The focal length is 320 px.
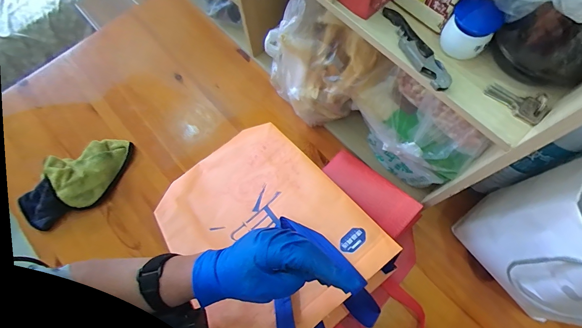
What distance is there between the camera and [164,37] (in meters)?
0.747

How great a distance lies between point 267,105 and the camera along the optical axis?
712 mm

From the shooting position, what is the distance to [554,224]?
0.351m

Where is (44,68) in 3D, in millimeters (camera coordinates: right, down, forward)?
(-565, -219, 728)

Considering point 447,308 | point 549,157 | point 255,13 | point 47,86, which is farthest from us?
point 47,86

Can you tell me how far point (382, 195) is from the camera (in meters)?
0.540

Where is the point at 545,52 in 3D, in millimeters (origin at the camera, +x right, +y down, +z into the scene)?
(236, -103, 296)

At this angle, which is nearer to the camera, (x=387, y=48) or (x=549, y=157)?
(x=387, y=48)

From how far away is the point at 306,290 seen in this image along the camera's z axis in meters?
0.415

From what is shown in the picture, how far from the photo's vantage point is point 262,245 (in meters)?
0.309

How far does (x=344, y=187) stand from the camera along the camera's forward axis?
0.574 metres

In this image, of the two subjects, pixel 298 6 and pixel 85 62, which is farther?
pixel 85 62

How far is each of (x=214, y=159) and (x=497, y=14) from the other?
0.480 meters

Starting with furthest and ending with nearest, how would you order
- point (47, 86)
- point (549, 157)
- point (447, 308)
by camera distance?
1. point (47, 86)
2. point (447, 308)
3. point (549, 157)

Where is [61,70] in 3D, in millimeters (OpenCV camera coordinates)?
(-510, -209, 708)

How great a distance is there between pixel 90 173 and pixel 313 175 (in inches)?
16.71

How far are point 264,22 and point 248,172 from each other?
0.308 m

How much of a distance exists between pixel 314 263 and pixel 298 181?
0.743 feet

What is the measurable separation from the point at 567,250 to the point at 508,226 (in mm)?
91

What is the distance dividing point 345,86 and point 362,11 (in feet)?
0.443

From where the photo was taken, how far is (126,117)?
65.3cm

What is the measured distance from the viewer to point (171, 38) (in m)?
0.750
